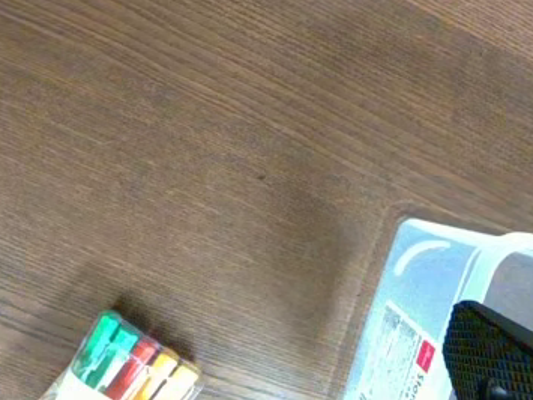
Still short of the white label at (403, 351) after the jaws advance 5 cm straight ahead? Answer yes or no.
Yes.
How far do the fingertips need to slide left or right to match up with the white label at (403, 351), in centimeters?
Right by 9.2 cm.
